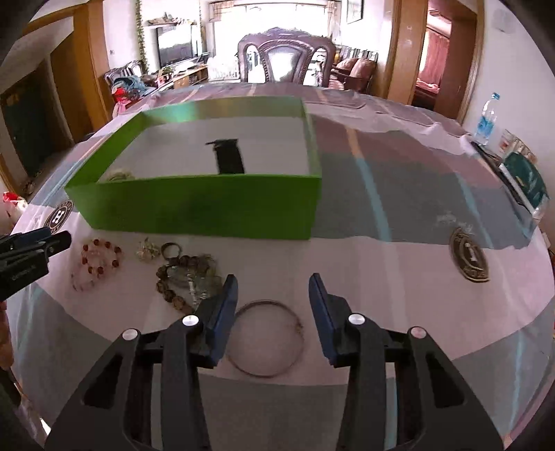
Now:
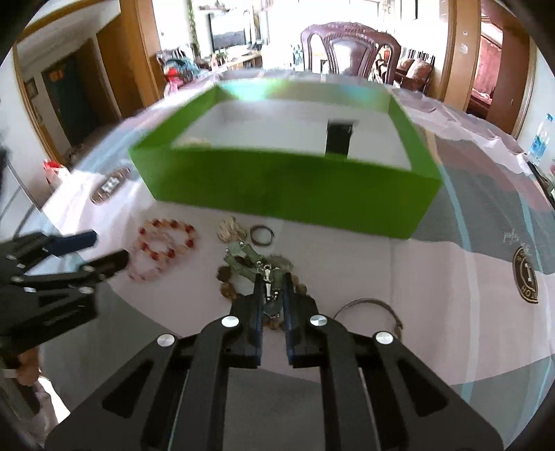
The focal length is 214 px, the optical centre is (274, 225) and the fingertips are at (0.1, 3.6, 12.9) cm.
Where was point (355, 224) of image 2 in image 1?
[252, 232]
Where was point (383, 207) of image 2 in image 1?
[272, 213]
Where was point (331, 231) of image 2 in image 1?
[232, 241]
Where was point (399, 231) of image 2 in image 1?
[294, 233]
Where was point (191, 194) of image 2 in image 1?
[118, 221]
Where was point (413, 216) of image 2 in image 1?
[305, 217]
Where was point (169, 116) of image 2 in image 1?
[97, 150]
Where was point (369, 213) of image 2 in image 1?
[261, 220]
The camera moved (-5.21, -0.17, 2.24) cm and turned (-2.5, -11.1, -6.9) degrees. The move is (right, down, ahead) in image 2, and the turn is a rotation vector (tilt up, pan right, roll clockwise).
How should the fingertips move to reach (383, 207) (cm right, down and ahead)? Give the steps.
Same point in image 1: (272, 213)
Lens distortion: too large to triangulate
Depth by eye ≈ 14.7 cm
Right of the camera ≈ 8.3 cm
Down from the camera ≈ -1.4 cm
From the fingertips = (right, down, depth) − fingertips = (8.3, -1.4, 14.7) − (0.1, 3.6, 12.9) = (8.2, -5.0, 1.8) cm
Would closing now pinch that exact spot? no
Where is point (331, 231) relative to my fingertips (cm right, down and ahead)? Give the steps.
Same point in image 1: (232, 241)
Lens distortion: small
Corrected for the turn = (232, 241) rotated by (2.5, 11.1, 6.9) degrees = (273, 229)
Disparity in x = 273 − 331 = -58 px
Pixels from centre = 273 − 274 = -1 px
Depth = (focal length × move right − pixels from centre × move ahead) ÷ disparity = (214 × (-5.21) − (-1) × 2.24) ÷ (-58) = (-1114.94 − (-2.24)) ÷ (-58) = -1112.7 ÷ (-58) = 19.2 cm
Right of the camera = (x − centre x) × depth ÷ focal length = (331 − 274) × 19.2 ÷ 214 = 5.1 cm
Down from the camera = (y − centre y) × depth ÷ focal length = (231 − 225) × 19.2 ÷ 214 = 0.5 cm
From the fingertips = (right, down, depth) − fingertips = (5.1, 0.5, 19.2) − (0.1, 3.6, 12.9) = (5.0, -3.1, 6.3) cm
Would closing now pinch that exact spot? no
